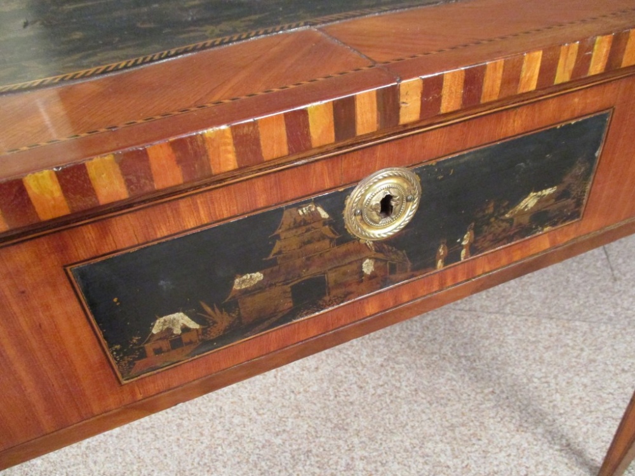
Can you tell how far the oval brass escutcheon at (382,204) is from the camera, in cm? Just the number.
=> 45.4
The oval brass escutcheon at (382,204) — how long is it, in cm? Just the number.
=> 4.5
